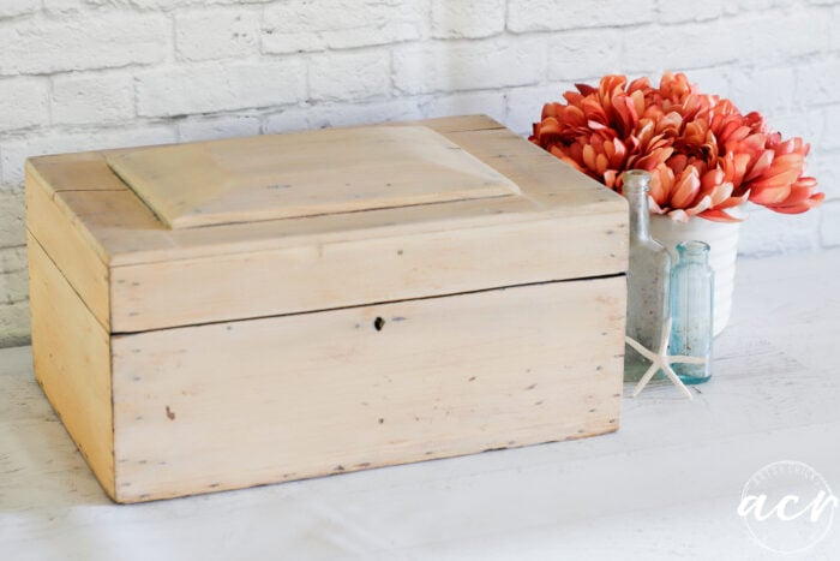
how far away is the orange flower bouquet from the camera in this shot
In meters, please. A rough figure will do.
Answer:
Approximately 1.7 metres.
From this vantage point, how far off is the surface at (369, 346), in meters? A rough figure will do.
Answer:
Maybe 1.5 metres.
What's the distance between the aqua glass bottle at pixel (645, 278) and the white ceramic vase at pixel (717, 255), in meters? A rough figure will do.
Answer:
0.1 metres or so.
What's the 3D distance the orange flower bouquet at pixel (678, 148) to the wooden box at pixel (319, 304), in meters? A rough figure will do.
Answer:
Approximately 0.4 metres.
